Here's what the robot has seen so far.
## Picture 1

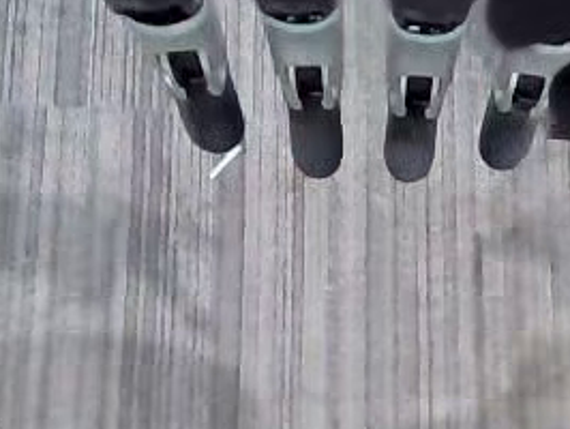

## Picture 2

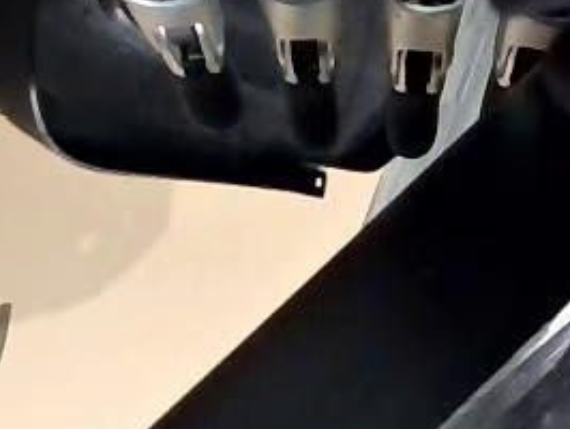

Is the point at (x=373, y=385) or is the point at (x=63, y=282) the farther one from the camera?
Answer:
the point at (x=63, y=282)
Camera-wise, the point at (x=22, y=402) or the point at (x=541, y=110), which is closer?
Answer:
the point at (x=541, y=110)
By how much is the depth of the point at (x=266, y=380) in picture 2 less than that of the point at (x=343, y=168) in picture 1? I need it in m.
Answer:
0.531 metres
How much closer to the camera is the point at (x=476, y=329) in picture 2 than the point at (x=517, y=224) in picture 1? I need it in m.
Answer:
0.514 metres
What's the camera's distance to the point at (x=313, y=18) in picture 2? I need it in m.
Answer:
approx. 0.144 metres
